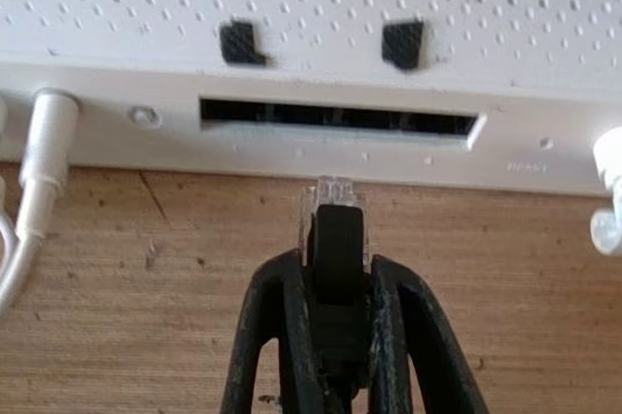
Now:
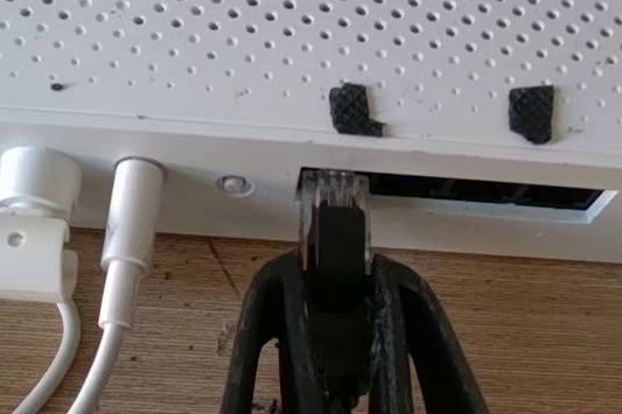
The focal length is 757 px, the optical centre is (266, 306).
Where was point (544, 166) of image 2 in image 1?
[414, 92]
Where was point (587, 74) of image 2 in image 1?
[456, 10]
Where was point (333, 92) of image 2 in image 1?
[223, 29]
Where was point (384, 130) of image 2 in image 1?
[268, 62]
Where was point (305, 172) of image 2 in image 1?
[203, 102]
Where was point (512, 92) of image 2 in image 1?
[386, 27]
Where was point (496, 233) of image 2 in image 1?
[392, 157]
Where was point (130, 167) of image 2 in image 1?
[46, 98]
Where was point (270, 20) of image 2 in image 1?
out of view
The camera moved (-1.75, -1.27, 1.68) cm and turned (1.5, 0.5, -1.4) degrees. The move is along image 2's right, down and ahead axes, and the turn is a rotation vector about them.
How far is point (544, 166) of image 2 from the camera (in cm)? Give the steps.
Same point in image 1: (414, 92)
Lens distortion: small
Without the rotation = (414, 92) rotated by (-1.5, -0.5, 1.4) degrees = (411, 117)
Disparity in x = 411 - 544 = -133 px
Pixels from centre = 411 - 266 = 145 px
Depth = (focal length * move right - pixels from centre * move ahead) / disparity = (757 * (-1.75) - 145 * 1.68) / (-133) = (-1324.75 - 243.6) / (-133) = -1568.35 / (-133) = 11.8 cm
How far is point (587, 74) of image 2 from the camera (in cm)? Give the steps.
Same point in image 1: (456, 10)
Lens distortion: small
Without the rotation = (456, 10) rotated by (-1.5, -0.5, 1.4) degrees = (454, 38)
Disparity in x = 454 - 587 = -133 px
Pixels from centre = 454 - 266 = 188 px
Depth = (focal length * move right - pixels from centre * move ahead) / disparity = (757 * (-1.75) - 188 * 1.68) / (-133) = (-1324.75 - 315.84) / (-133) = -1640.59 / (-133) = 12.3 cm
